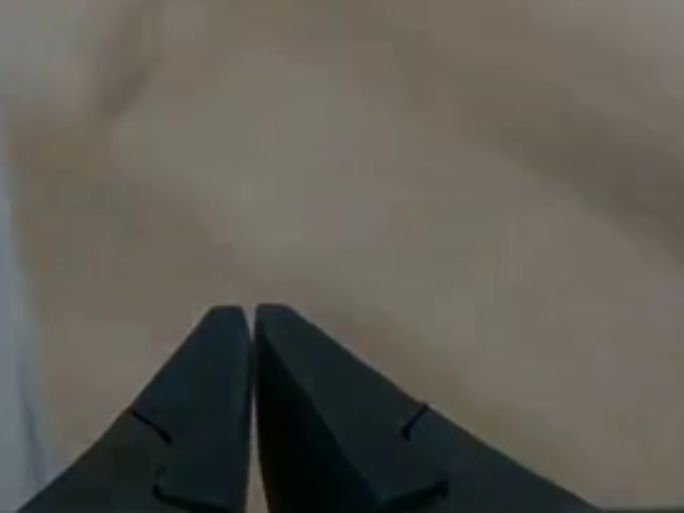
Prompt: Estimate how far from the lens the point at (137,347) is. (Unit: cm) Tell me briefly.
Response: About 12.8 centimeters.

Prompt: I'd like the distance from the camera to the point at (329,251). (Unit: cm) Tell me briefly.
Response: Depth: 13.0 centimeters.

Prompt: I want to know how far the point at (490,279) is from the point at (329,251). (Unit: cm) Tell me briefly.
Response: Approximately 2.4 centimeters.

